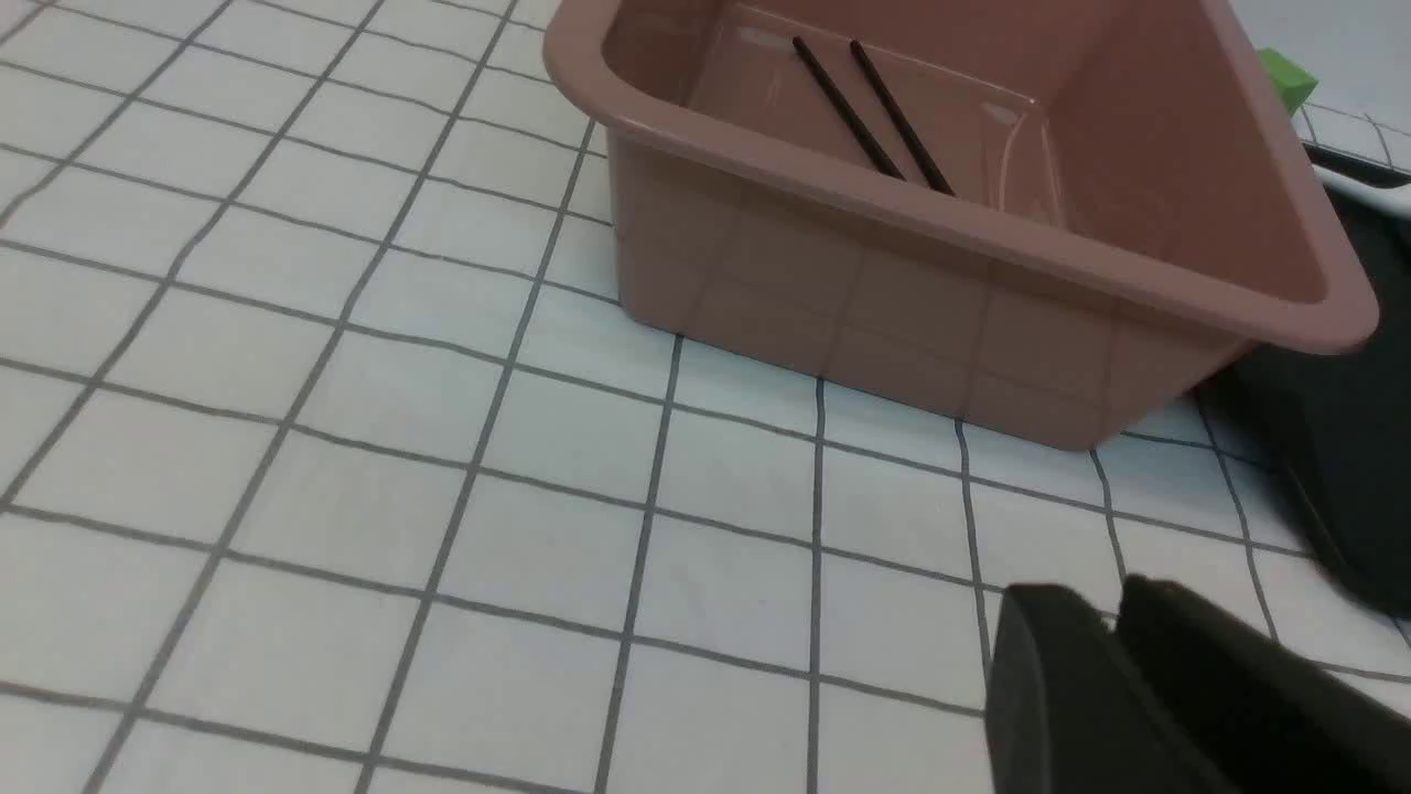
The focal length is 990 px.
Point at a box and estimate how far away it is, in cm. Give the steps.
Position in the image: (883, 298)
Opposite edges: (615, 224), (1341, 224)
Size in pixels = 1341 - 615 = 726 px
True size ≈ 20.6 cm
Depth = focal length · true size / size in pixels = 990 · 20.6 / 726 = 28.1 cm
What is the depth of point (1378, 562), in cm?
31.3
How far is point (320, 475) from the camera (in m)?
0.249
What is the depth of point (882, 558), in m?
0.278
